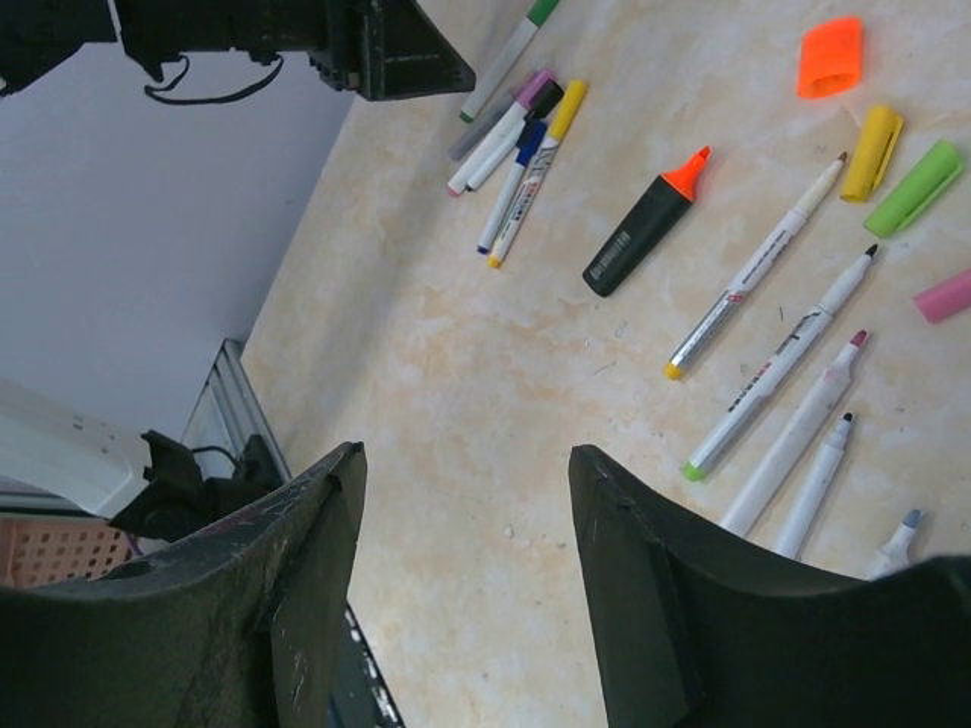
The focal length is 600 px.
How far must I translate sideways so my jaws align with the green pen cap at (942, 166) in centimeters?
right: 19.2
how far is the hand from the pink cap at (949, 296) at the finger tips
I need it in centimeters. Leave out the unit.
21.0
Would the gripper still be short of the green pen cap at (942, 166) after advancing 20 cm in the direction it points? True or false?
False
